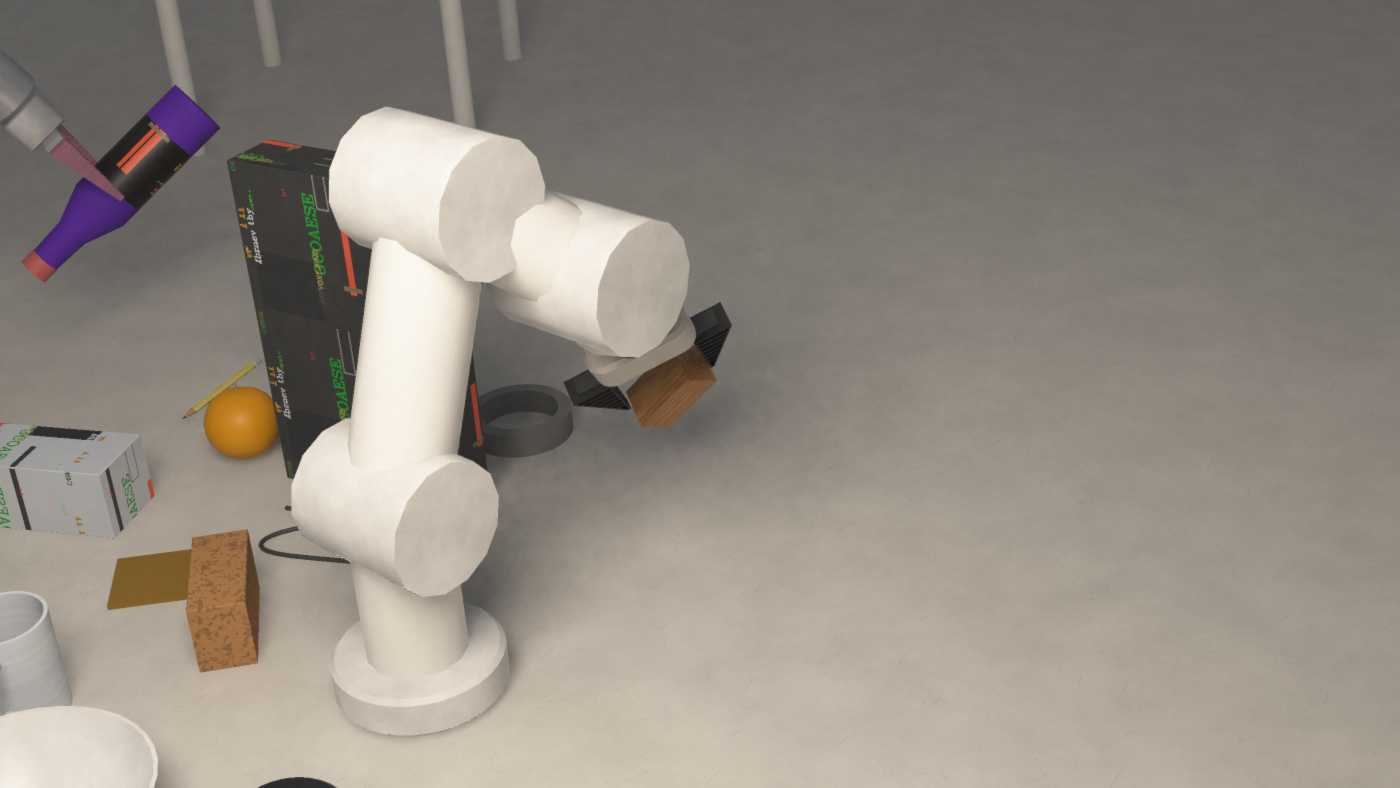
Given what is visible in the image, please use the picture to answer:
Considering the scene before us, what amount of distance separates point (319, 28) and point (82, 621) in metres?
1.66

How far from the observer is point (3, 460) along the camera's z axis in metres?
1.57

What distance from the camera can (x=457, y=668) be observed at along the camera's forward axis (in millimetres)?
1328

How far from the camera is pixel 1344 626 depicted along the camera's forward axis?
137.5 centimetres

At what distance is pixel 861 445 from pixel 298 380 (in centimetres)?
51.9

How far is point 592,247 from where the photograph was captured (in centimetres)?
124.1

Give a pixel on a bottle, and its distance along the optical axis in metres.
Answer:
(130,175), 1.733 metres

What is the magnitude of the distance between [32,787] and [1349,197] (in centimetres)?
159.0

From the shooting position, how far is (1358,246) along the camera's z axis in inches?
77.93

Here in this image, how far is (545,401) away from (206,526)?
34.4 cm

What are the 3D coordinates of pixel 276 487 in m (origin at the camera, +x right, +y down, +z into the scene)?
(-0.393, 0.087, 1.640)

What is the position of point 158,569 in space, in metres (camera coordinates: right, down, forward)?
(-0.467, 0.151, 1.521)

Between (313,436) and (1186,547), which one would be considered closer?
(1186,547)

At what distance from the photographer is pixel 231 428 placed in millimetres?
1648

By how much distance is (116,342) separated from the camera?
1925 mm

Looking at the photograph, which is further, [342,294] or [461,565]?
[342,294]

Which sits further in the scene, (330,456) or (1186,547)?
(1186,547)

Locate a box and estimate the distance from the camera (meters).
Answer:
(223,601), 1.377 meters

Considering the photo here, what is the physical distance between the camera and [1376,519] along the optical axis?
1502 millimetres
